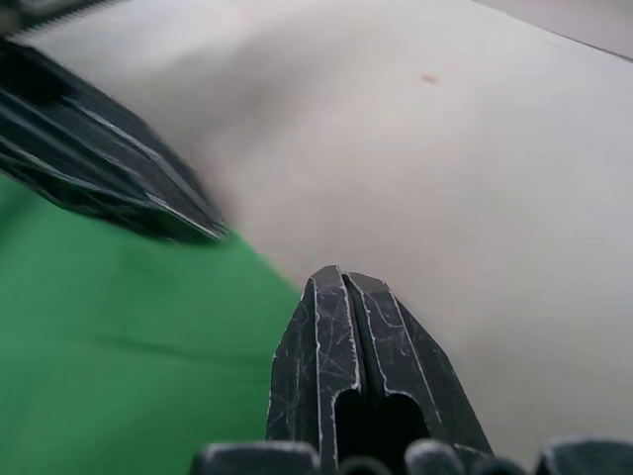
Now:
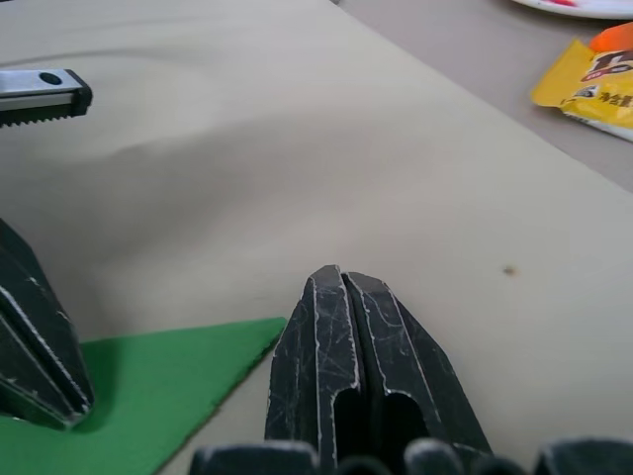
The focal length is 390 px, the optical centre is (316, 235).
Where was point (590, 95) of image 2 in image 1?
out of view
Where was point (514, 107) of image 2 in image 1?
out of view
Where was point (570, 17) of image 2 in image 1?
out of view
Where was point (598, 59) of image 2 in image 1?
out of view
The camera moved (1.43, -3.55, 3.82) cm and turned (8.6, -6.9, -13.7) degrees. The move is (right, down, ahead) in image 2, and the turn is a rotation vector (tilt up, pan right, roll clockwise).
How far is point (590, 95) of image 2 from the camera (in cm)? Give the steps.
In image 1: out of view, so can't triangulate
Depth by eye ~ 15.0 cm
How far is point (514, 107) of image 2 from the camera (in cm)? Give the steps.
In image 1: out of view, so can't triangulate
Depth by eye ~ 16.6 cm
